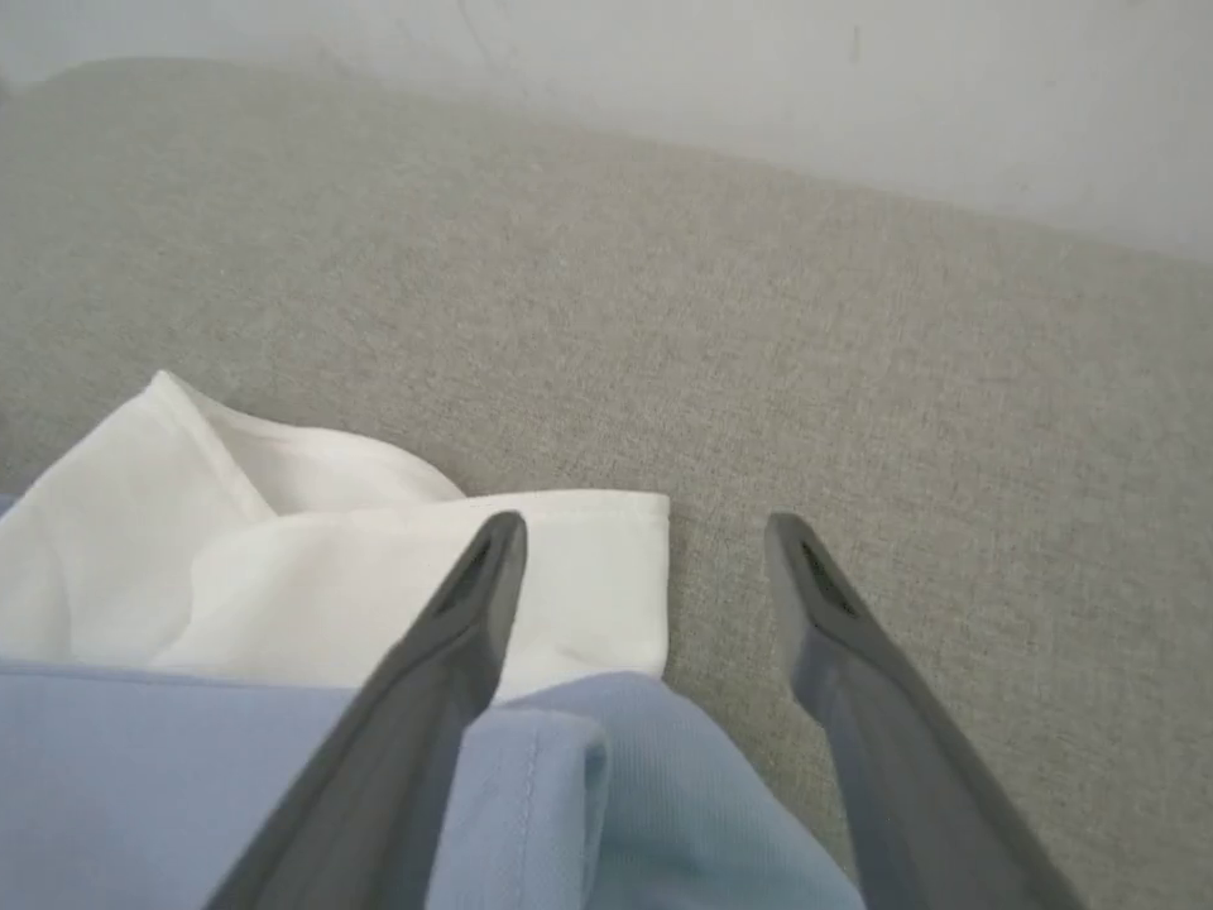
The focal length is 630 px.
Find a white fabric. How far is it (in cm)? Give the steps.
Location: (349, 555)
Opposite edges: (13, 507), (668, 571)
Size in the image = sqrt((668 - 13)^2 + (571 - 507)^2) = 658 px
Actual size ≈ 18.3 cm
Depth = focal length * actual size / size in the image = 630 * 18.3 / 658 = 17.5 cm
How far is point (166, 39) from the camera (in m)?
0.559
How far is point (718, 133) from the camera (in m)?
0.434
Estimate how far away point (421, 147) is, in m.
0.311
